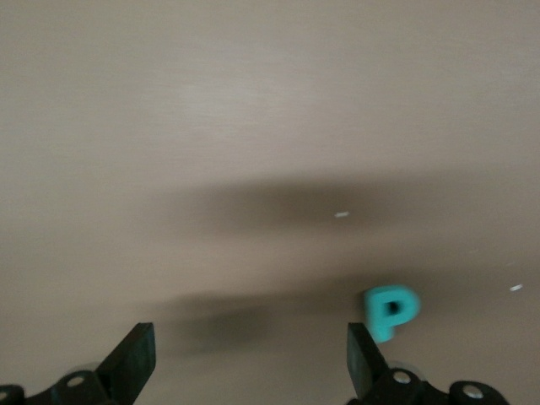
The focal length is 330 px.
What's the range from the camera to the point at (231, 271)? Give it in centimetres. about 19.4 cm
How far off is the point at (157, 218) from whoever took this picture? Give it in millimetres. about 189 mm
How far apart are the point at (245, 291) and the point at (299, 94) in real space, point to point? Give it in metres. about 0.117 m
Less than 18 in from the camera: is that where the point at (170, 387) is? yes
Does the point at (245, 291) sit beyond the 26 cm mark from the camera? no
